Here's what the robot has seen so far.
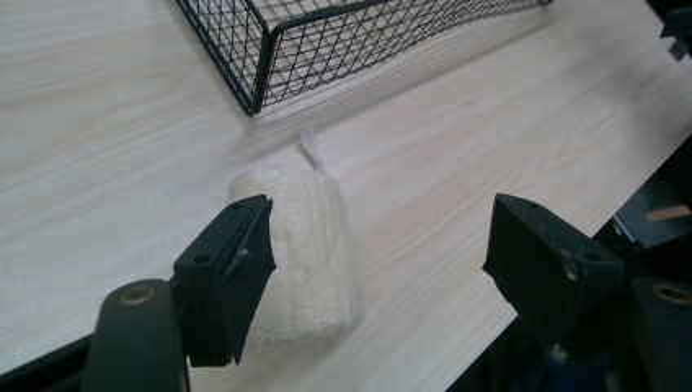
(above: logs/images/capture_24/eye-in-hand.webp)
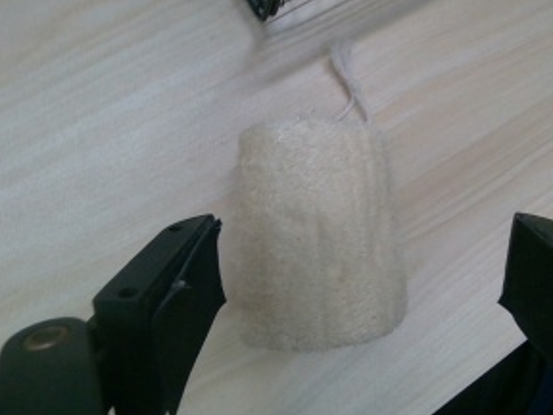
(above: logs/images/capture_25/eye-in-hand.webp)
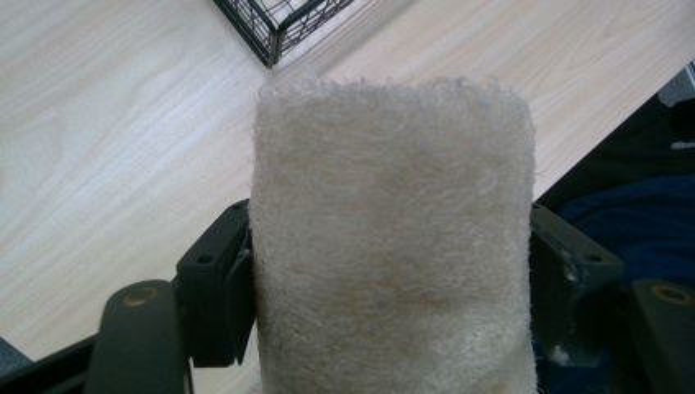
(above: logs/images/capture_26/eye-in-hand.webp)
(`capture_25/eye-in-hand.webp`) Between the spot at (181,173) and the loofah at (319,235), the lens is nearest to the loofah at (319,235).
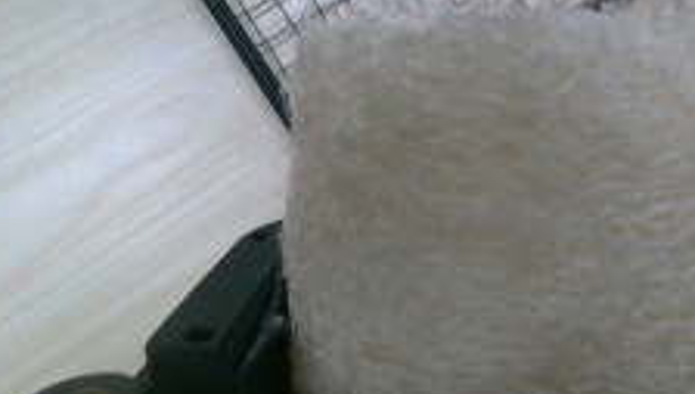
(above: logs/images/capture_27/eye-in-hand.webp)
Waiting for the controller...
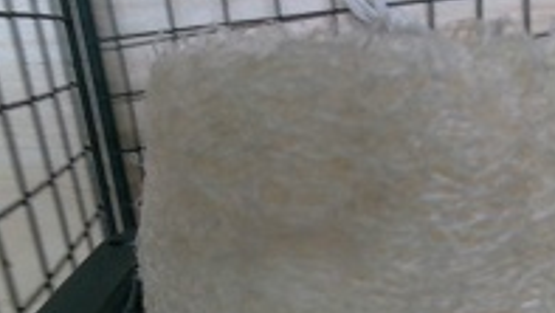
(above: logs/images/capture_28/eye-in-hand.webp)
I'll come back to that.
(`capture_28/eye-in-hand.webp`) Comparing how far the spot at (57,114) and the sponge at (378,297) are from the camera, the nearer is the sponge at (378,297).
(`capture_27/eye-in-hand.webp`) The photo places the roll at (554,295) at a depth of 2.4 inches.
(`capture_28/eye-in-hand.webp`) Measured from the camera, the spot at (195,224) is 2.6 inches away.
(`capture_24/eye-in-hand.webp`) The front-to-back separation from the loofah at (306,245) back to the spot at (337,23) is 4.9 inches.
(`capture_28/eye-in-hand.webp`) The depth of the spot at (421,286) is 2.4 inches.
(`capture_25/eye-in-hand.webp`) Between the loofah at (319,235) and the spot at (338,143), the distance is 1.2 inches.
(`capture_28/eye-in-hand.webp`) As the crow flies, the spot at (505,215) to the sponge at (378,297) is 0.6 inches.
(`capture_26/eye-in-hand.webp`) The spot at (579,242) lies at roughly 3.0 inches from the camera.
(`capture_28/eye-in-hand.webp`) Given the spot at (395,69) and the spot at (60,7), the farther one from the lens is the spot at (60,7).
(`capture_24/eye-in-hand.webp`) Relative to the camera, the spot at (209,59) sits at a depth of 9.1 inches.
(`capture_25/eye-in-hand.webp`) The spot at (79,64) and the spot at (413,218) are 6.4 inches apart.
